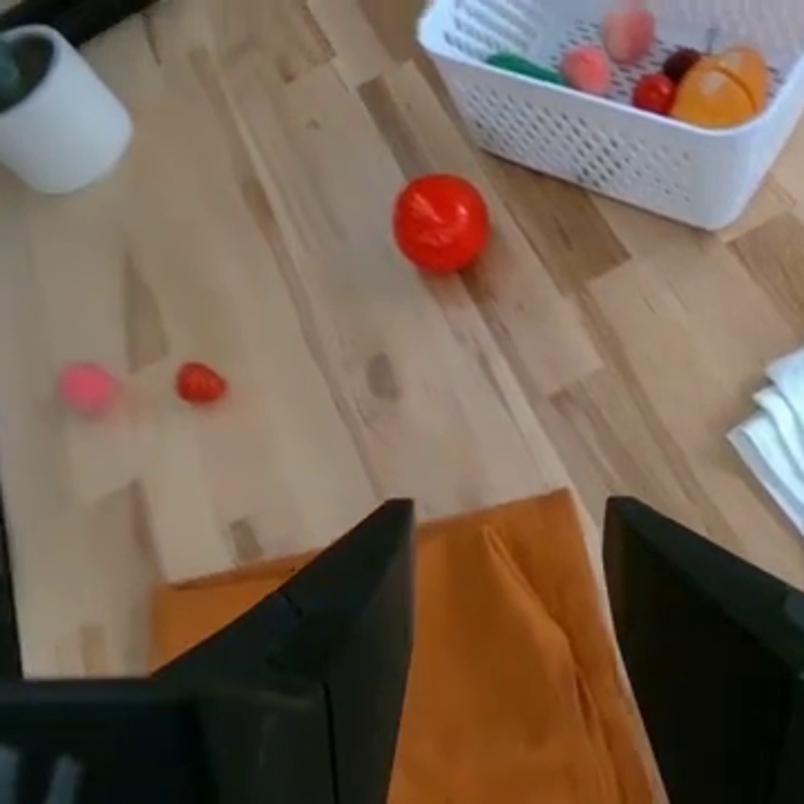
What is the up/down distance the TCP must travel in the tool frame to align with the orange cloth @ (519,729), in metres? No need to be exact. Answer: Down by 0.19 m.
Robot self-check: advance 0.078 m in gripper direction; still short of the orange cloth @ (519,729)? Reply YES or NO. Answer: YES.
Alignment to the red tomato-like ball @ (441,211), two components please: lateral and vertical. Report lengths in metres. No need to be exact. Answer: Left by 0.02 m / up by 0.01 m.
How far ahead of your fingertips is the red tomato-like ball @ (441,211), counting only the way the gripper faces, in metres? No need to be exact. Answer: 0.31 m.
